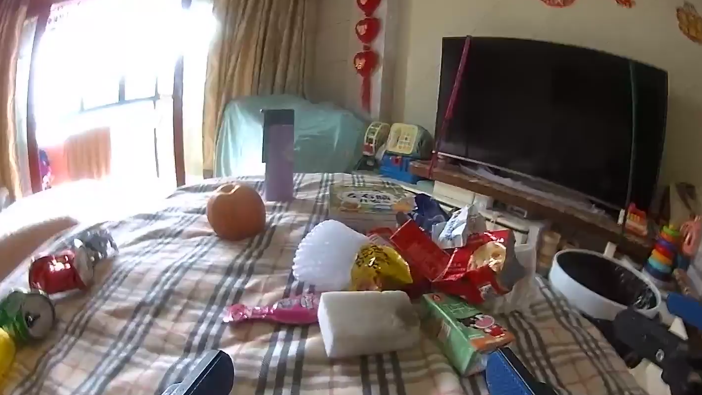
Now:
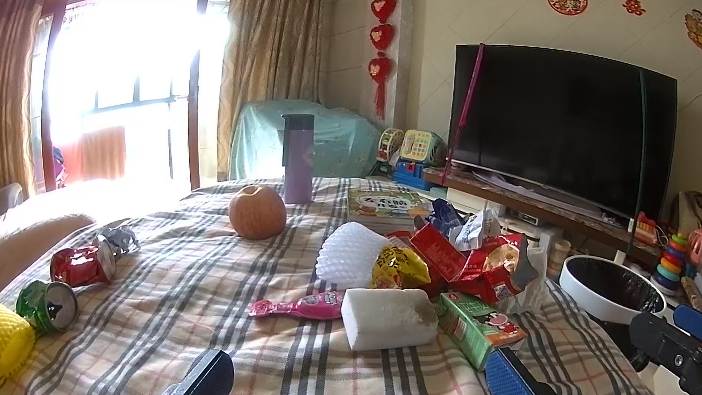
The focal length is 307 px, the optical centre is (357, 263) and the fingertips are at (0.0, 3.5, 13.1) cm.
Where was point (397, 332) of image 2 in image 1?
[375, 338]
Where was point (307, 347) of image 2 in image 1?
[281, 354]
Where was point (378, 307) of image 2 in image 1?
[355, 311]
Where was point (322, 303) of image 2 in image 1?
[298, 307]
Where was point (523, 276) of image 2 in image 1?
[510, 275]
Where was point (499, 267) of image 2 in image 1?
[484, 266]
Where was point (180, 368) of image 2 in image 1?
[153, 378]
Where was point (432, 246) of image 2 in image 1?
[414, 244]
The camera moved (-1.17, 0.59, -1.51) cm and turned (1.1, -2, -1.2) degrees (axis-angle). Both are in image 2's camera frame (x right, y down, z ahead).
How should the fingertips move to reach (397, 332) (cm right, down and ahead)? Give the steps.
Same point in image 1: (375, 338)
Lens distortion: small
Corrected for the turn = (375, 338) rotated by (-1.1, 2, 1.2) degrees = (384, 345)
Parallax in x = 384 - 397 = -13 px
Pixels from centre = 384 - 357 = 27 px
Depth = (focal length * move right - pixels from centre * move ahead) / parallax = (307 * (-1.17) - 27 * (-1.51)) / (-13) = (-359.19 - (-40.77)) / (-13) = -318.42 / (-13) = 24.5 cm
Right of the camera ~ 3.2 cm
Down from the camera ~ 5.7 cm
Offset = (right, down, depth) - fingertips = (3.2, 5.7, 24.5) - (0.0, 3.5, 13.1) = (3.2, 2.2, 11.4) cm
Between the fingers? no
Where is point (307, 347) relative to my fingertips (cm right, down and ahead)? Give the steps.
Same point in image 1: (281, 354)
Lens distortion: too large to triangulate
Depth by eye ~ 24.8 cm
Right of the camera ~ -4.2 cm
Down from the camera ~ 7.0 cm
Offset = (right, down, depth) - fingertips = (-4.2, 7.0, 24.8) - (0.0, 3.5, 13.1) = (-4.2, 3.5, 11.7) cm
Between the fingers? no
